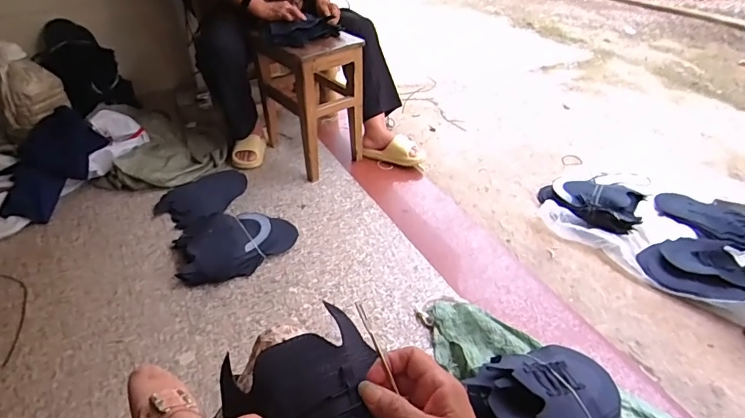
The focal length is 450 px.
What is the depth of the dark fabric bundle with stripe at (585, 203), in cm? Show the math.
Edge pixels: (539, 189), (642, 221)
Physical size ≈ 34.1 cm
Apparent size = √((642 - 539)² + (221 - 189)²) = 108 px
Distance = focal length × physical size / apparent size = 450 × 34.1 / 108 = 142.1 cm
